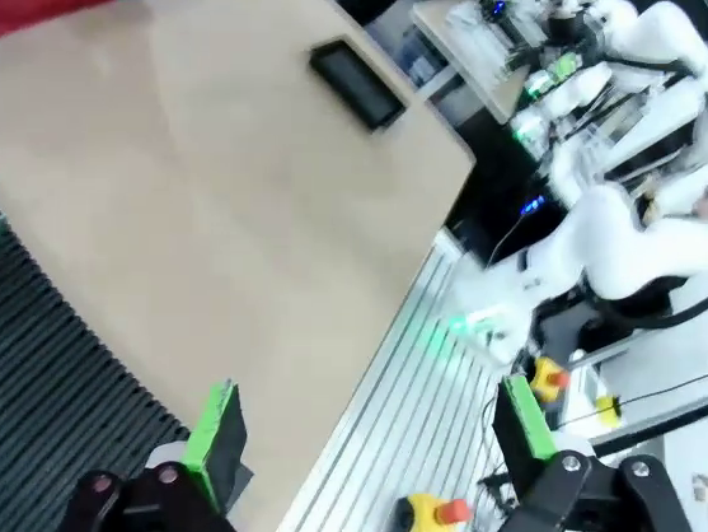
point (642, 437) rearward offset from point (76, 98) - 10 centimetres
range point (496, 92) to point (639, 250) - 135 centimetres
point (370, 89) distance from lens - 82 centimetres
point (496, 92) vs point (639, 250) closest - Point (639, 250)
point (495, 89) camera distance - 182 centimetres
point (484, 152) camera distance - 178 centimetres
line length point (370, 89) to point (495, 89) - 123 centimetres
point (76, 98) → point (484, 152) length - 162 centimetres
